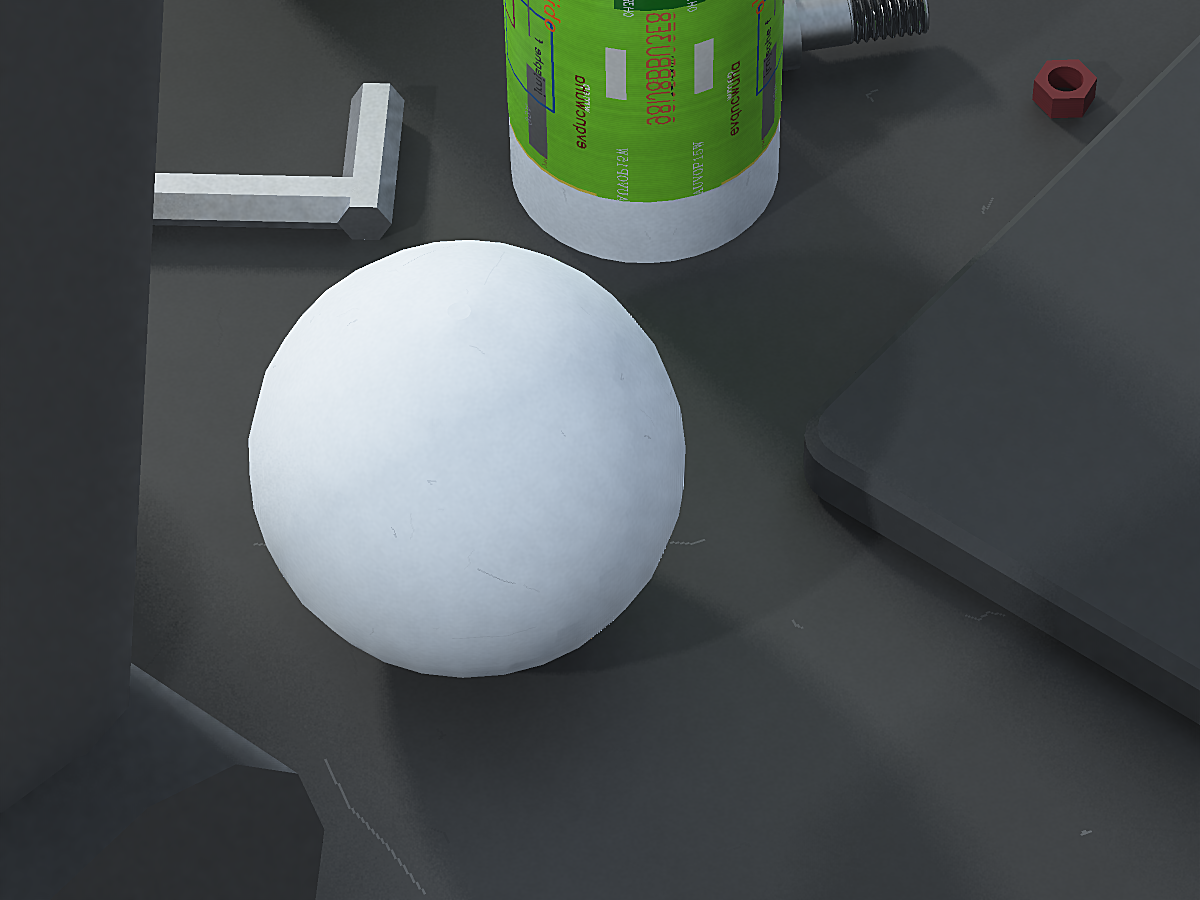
How far is the nut near (1066, 78) beyond the ball near (467, 458) as seen from the camera? Report lengths in centimetres.
Answer:
13.0
Length of the straight line joining the nut near (1066, 78) and the ball near (467, 458)? Report lengths in centimetres.
Answer:
17.8
camera to pixel (174, 210) longer than camera to pixel (30, 887)? Answer yes or no.
Answer:
yes
depth of pixel (953, 607)
Report lengths in centimetres.
Answer:
64.4
